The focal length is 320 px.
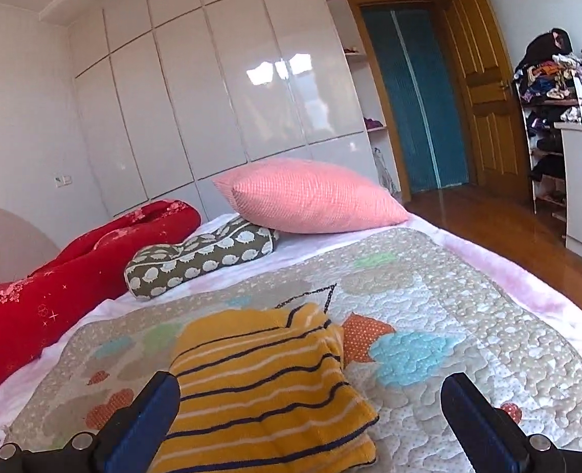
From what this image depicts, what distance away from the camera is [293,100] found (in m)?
2.051

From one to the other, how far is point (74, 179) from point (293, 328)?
2.385 meters

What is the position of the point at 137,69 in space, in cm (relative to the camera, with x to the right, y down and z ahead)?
(-117.1, -131.4, 196.7)

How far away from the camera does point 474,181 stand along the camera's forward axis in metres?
2.780

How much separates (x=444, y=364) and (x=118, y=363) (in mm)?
516

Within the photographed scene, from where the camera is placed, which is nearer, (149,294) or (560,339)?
(560,339)

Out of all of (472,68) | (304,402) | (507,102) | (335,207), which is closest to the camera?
(304,402)

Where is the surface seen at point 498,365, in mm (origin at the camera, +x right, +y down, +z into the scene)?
(196, 115, 231)

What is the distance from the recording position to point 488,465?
55 mm

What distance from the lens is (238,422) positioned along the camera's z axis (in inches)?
8.49

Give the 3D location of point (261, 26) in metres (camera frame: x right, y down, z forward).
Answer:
(-0.230, -1.512, 1.880)

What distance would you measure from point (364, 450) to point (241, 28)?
7.915 ft

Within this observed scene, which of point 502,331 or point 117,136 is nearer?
point 502,331

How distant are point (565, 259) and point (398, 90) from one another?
2206mm

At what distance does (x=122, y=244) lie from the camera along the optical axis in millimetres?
953

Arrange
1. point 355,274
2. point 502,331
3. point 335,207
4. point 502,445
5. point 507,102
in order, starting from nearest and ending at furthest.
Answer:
point 502,445
point 502,331
point 355,274
point 335,207
point 507,102

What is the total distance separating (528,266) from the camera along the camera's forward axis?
1253mm

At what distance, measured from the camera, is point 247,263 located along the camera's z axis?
77.2 centimetres

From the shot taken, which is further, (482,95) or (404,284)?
(482,95)

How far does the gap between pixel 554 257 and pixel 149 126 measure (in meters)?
2.736

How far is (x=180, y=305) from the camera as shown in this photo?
609 mm

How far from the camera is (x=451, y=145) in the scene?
2857 millimetres

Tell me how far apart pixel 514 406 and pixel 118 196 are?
8.728 ft
